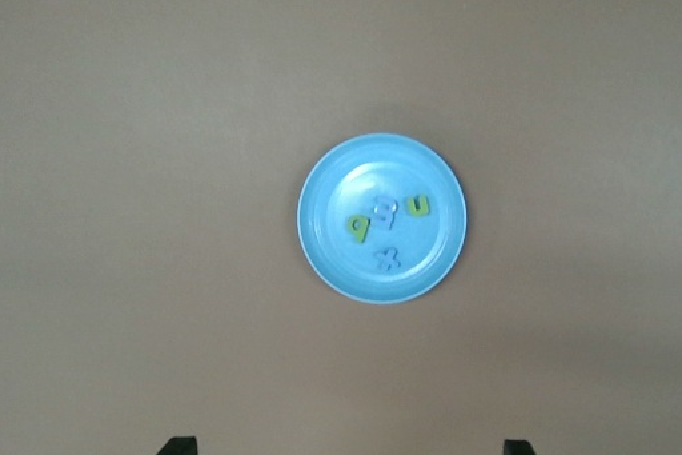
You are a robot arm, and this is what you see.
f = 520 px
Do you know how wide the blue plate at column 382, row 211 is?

about 19.8 cm

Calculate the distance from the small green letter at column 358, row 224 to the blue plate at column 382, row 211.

about 3.3 cm

